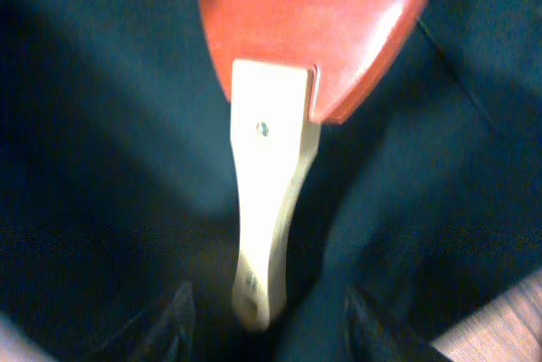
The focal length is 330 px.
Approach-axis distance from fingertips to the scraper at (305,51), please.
The remaining forward travel before the fingers are even with the scraper at (305,51) is 1.9 inches.

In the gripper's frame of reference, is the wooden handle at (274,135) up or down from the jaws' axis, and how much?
The up/down move of the end effector in its own frame that lines it up with the wooden handle at (274,135) is 1.4 inches up.

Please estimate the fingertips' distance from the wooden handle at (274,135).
The gap between the jaw tips and the wooden handle at (274,135) is about 2.3 inches.

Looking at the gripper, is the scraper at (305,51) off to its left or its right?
From the hand's current position, the scraper at (305,51) is to the right.

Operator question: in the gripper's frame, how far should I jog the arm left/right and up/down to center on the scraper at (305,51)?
The sideways and vertical offset from the gripper's axis to the scraper at (305,51) is 0.5 inches right and 2.5 inches up.

